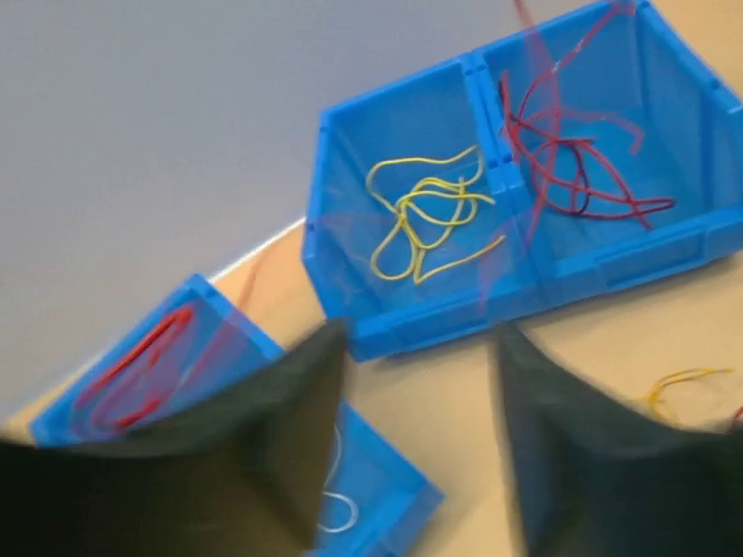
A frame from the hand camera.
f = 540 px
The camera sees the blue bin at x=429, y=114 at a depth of 509 millimeters.
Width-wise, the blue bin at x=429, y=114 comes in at 147 millimeters.
